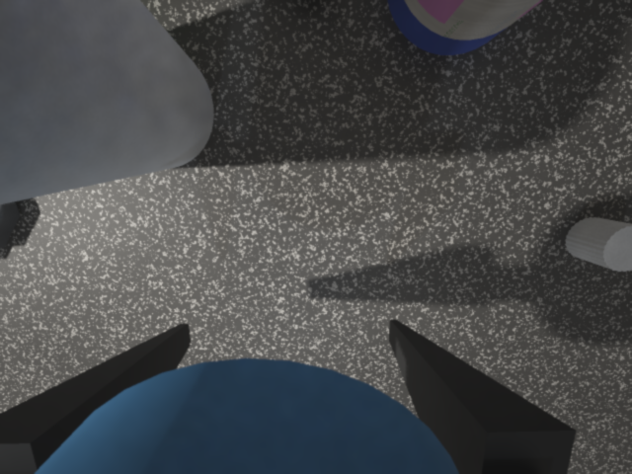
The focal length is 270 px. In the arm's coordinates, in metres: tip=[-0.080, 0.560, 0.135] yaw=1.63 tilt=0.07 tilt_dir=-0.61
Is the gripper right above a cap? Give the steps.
Cap: pixel (601, 243)
Spot straight below the gripper: (297, 293)
Error right in the image ≈ 0.140 m
Error up in the image ≈ 0.033 m
Image right, in the arm's axes = (cos(yaw), sin(yaw)) = (cos(1.63), sin(1.63)) = (-0.059, 0.998)
Image up, in the arm's axes = (-sin(yaw), cos(yaw)) = (-0.998, -0.059)
Move = error right × image right + error up × image up = 0.140 × (-0.059, 0.998) + 0.033 × (-0.998, -0.059) = (-0.041, 0.138) m
Target = tip + move = (-0.080, 0.560) + (-0.041, 0.138) = (-0.121, 0.698) m
Length of the move = √((-0.041)² + 0.138²) = 0.144 m
Lined up (within 0.02 m)? 0.144 ≥ 0.02, so no
